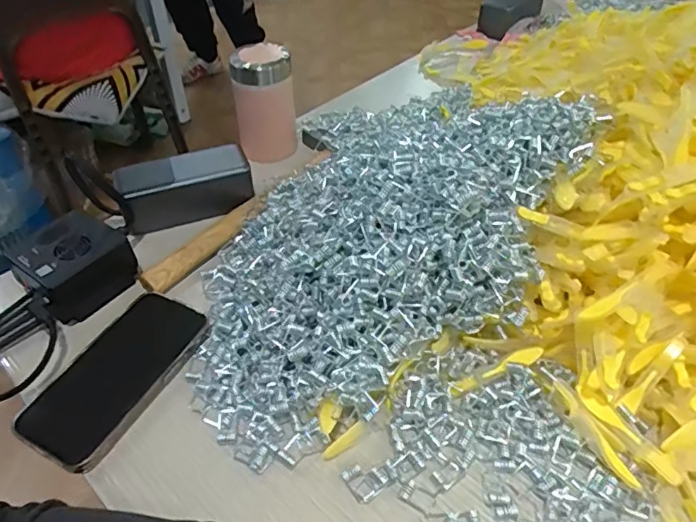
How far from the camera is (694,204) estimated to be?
40.3cm

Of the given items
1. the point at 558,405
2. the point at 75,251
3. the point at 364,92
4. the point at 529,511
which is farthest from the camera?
the point at 364,92

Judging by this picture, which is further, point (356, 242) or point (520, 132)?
point (520, 132)

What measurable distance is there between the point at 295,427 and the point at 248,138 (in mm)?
363

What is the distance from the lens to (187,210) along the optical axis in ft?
1.747

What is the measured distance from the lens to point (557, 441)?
36.9 cm

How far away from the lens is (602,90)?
52.4 cm

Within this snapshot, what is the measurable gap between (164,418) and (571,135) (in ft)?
1.292

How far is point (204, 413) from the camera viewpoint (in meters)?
0.385

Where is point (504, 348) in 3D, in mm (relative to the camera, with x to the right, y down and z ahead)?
(119, 67, 417)

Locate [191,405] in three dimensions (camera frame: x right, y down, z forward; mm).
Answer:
(-114, 106, 390)

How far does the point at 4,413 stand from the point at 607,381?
4.558ft

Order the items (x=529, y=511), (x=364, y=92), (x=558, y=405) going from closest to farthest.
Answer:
1. (x=529, y=511)
2. (x=558, y=405)
3. (x=364, y=92)

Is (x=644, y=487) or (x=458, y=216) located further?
(x=458, y=216)

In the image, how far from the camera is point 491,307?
16.01 inches

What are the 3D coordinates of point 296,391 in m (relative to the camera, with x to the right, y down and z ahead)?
(-0.037, 0.093, 0.383)

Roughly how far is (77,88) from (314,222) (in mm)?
1183

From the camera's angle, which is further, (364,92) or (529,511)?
(364,92)

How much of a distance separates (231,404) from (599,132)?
1.261ft

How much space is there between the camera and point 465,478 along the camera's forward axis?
0.356 metres

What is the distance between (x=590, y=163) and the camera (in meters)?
0.439

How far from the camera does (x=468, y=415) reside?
0.384 meters

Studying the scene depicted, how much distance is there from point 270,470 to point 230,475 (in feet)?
0.087
